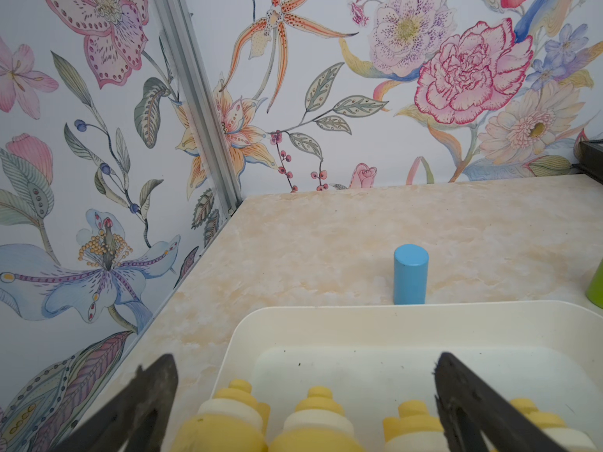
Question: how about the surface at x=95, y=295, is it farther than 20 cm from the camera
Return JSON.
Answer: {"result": true}

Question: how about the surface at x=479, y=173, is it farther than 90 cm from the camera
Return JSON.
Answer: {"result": false}

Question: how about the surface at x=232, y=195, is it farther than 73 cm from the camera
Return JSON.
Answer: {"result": false}

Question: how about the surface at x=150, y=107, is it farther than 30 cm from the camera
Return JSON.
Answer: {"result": true}

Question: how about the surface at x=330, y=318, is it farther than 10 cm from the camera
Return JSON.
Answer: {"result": true}

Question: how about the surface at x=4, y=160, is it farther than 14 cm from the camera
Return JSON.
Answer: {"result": true}

